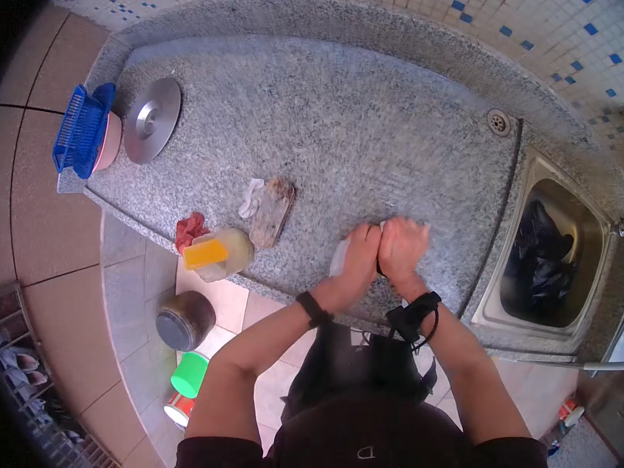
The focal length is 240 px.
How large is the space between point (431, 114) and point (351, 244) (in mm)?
323

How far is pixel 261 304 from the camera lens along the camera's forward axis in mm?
1545

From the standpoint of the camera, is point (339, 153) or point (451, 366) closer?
point (451, 366)

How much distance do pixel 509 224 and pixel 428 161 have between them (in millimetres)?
239

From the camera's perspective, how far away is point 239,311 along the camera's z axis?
4.963ft

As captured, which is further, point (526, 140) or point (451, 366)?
point (526, 140)

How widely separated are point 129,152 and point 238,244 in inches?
20.72

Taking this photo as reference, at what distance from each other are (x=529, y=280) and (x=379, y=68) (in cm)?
75.3

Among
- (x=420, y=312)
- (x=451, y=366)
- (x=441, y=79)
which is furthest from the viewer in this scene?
(x=441, y=79)

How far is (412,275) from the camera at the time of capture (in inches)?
15.52

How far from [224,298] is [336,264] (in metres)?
1.27

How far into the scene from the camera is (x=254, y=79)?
464 mm

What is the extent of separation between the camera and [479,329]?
0.45 m

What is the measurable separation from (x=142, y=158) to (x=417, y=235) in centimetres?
74.5

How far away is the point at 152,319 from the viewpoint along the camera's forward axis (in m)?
1.39

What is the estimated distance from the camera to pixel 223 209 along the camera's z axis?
0.51 m

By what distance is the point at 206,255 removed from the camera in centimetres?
39.7

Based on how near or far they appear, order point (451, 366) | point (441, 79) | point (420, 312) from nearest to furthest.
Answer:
point (451, 366)
point (420, 312)
point (441, 79)

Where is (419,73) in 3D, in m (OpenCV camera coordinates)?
(0.223, -0.352, 0.397)

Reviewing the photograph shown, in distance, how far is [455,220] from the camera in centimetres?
43.1

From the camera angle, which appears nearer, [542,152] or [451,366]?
[451,366]

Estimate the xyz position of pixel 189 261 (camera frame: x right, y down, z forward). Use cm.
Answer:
(-22.5, 4.9, 39.4)

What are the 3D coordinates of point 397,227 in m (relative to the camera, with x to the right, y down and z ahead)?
(0.143, -0.011, 0.386)
